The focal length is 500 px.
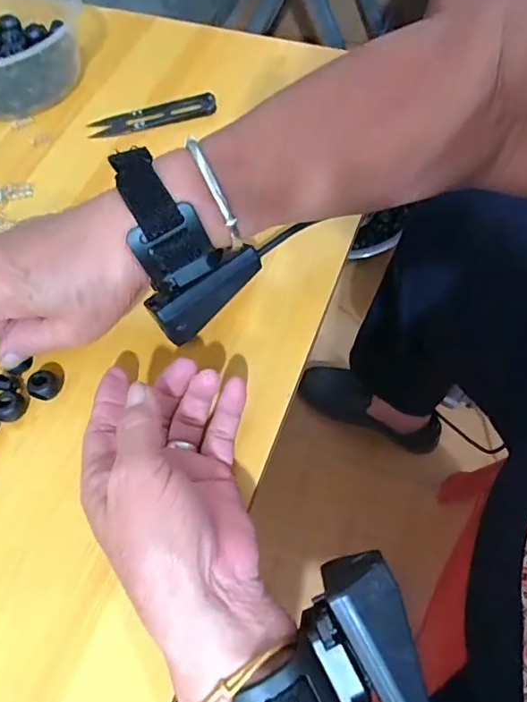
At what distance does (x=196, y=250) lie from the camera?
0.252 m

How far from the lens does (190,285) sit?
0.283 meters

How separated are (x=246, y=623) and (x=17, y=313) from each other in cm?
17.5

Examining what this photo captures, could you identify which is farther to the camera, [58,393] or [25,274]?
[58,393]

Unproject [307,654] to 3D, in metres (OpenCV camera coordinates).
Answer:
(0.017, 0.121, 0.194)

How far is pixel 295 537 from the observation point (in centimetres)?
70.5

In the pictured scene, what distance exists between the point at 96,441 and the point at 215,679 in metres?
0.123

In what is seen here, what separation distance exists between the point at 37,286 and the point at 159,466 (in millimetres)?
107

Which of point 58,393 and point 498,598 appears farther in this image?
point 498,598

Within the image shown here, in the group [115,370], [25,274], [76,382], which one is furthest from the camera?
[76,382]

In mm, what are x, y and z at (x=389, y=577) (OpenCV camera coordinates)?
(52, 94, 205)

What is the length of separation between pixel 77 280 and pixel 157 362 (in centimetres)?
8.1

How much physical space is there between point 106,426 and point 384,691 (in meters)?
0.175

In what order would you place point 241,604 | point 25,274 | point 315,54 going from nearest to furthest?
point 241,604 < point 25,274 < point 315,54

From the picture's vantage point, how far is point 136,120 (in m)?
0.404

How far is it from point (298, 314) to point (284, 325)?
1.2cm

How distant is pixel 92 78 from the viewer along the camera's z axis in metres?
0.493

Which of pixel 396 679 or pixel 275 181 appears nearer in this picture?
pixel 396 679

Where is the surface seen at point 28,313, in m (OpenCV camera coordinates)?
(-0.114, -0.018, 0.243)

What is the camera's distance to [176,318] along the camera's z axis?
28.5 centimetres

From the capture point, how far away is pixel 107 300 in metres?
0.247

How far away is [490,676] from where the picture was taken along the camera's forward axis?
1.036 feet

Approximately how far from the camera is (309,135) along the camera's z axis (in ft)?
0.804
